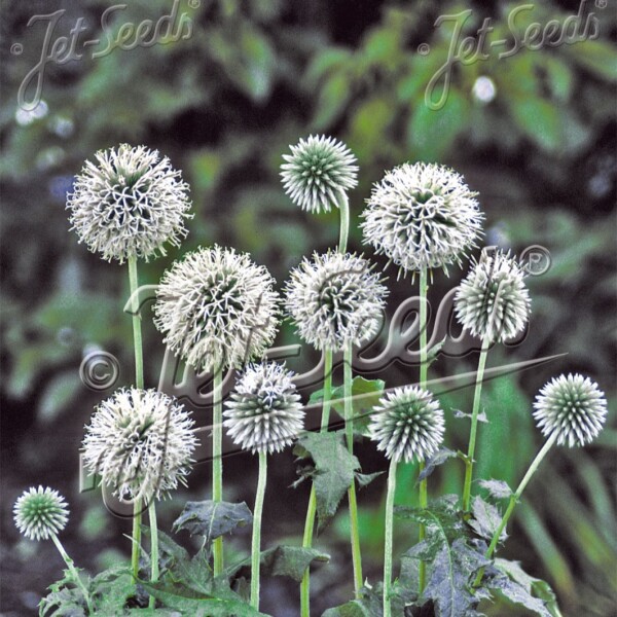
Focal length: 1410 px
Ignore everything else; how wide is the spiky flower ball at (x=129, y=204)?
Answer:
I'd estimate 4.8 centimeters.
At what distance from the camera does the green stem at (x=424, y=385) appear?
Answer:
I'd estimate 57.7 centimeters.
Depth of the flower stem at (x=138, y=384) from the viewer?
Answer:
Around 58.2 centimeters.
